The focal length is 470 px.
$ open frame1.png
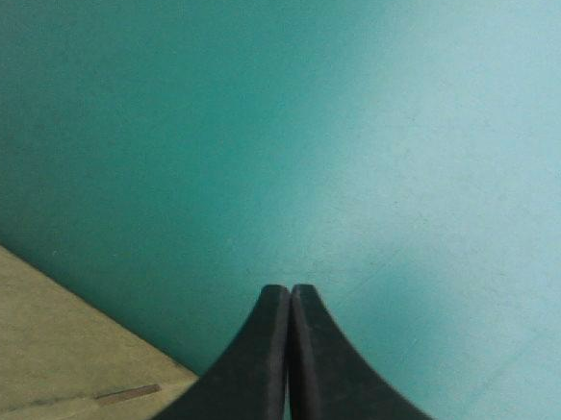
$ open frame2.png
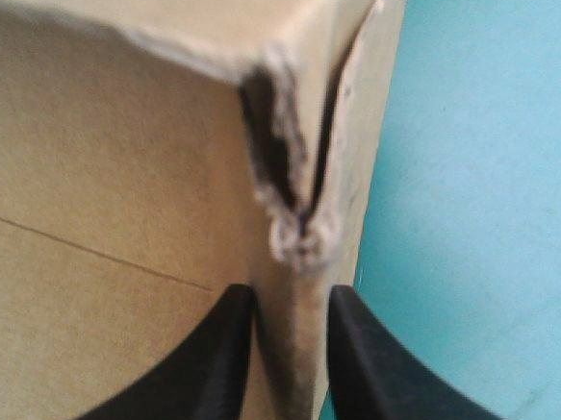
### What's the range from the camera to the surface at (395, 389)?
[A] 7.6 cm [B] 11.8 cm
[A]

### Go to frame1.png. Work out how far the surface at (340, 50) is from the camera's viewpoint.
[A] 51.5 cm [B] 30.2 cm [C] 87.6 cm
[B]

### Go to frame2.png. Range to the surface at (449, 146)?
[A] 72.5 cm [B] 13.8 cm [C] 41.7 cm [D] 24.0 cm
[D]

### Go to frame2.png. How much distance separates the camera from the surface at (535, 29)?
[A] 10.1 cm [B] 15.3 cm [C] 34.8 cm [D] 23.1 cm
[D]

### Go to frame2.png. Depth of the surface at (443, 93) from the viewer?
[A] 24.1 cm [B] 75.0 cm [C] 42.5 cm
[A]

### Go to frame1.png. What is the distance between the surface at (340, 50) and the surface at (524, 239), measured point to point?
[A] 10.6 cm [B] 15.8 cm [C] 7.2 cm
[B]

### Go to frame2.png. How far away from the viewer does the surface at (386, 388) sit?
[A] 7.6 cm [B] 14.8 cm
[A]

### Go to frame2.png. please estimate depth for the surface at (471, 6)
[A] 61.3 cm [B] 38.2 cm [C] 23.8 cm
[C]

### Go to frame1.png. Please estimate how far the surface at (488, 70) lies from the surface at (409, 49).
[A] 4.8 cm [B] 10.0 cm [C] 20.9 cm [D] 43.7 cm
[A]

